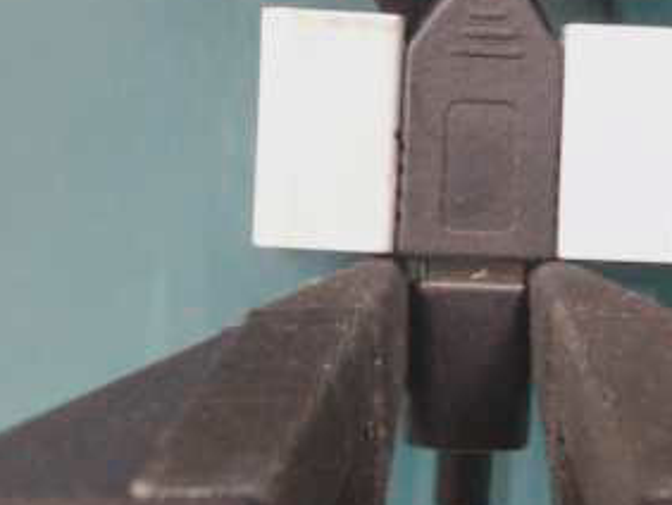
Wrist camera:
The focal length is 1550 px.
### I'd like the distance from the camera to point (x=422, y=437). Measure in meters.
0.143 meters

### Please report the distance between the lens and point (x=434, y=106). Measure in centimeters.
13.7 centimeters

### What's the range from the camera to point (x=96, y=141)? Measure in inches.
5.4 inches

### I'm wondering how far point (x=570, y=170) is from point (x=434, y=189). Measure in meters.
0.015 meters

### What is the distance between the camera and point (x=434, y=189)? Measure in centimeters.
13.7 centimeters

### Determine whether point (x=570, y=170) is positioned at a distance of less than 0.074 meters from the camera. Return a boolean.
false

